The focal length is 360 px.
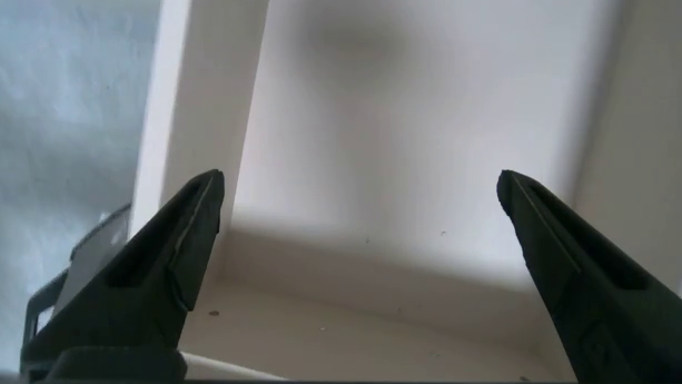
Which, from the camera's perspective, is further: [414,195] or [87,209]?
[87,209]

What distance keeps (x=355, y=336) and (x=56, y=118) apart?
79.7 centimetres

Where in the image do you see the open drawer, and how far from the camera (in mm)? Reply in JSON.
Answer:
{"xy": [427, 134], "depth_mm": 325}

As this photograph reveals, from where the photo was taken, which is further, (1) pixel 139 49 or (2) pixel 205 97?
(1) pixel 139 49

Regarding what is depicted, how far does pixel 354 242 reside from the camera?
35.3cm

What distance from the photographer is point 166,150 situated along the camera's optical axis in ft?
0.706

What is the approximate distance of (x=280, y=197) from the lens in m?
0.351

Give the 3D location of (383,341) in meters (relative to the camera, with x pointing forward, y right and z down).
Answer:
(0.314, 0.036, 0.129)

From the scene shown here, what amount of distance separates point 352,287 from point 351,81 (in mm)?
196

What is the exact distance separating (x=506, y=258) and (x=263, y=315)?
0.229 metres

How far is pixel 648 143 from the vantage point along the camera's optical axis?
0.257m

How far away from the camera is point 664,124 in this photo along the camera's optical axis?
24.5 centimetres

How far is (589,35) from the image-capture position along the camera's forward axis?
12.03 inches

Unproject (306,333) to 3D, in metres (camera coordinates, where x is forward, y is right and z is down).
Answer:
(0.300, -0.029, 0.117)

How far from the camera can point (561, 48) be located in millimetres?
307

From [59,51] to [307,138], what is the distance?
2.357ft

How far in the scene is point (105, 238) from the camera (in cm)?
50.0

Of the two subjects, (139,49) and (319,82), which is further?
(139,49)
